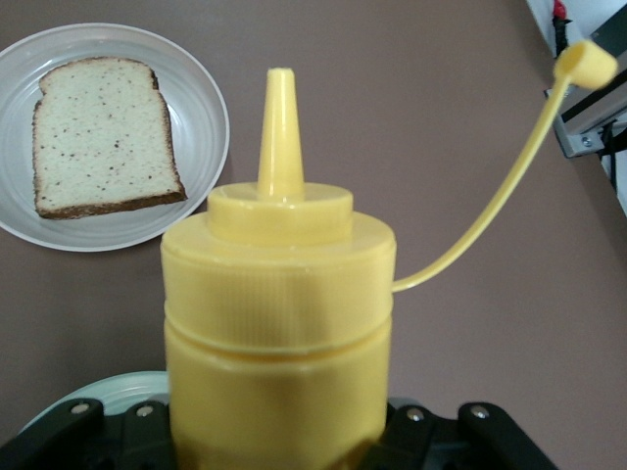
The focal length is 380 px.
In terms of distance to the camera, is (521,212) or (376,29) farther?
(376,29)

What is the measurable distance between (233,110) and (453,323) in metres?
0.275

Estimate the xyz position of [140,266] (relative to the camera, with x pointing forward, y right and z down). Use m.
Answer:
(0.297, -0.138, 0.024)

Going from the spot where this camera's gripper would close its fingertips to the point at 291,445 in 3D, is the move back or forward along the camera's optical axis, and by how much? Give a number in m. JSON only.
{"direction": "back", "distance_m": 0.077}

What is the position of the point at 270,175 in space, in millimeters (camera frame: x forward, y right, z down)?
(90, -11, -14)

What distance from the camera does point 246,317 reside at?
79mm

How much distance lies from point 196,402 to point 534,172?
0.409m

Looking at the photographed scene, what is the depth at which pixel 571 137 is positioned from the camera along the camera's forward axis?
0.399 meters

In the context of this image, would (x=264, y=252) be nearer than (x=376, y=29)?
Yes

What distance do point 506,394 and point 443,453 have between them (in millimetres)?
279

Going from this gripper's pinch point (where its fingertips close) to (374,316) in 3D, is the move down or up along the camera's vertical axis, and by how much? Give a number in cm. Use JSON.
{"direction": "up", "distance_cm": 3.9}

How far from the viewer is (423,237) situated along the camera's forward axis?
349 millimetres

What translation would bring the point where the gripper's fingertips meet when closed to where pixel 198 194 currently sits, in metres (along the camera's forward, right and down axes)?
(0.139, -0.083, -0.094)

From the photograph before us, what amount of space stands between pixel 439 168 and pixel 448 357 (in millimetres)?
177

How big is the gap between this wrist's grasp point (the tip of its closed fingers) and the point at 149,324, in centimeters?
17.0

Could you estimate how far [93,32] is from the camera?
1.033ft

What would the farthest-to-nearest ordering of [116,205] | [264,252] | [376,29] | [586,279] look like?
[376,29], [586,279], [116,205], [264,252]

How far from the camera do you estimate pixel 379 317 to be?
0.326ft

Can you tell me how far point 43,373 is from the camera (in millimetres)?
267

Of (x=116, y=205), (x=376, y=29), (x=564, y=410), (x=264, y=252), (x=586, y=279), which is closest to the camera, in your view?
(x=264, y=252)

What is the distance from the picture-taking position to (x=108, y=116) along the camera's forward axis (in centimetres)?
30.6

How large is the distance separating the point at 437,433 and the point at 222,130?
27.7 cm

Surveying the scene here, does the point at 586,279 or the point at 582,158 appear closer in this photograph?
the point at 586,279

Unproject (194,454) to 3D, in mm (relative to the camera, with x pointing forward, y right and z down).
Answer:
(88, -29, 51)

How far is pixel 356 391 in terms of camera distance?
0.297 ft

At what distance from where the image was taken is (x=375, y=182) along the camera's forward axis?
354mm

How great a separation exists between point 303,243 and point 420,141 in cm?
32.2
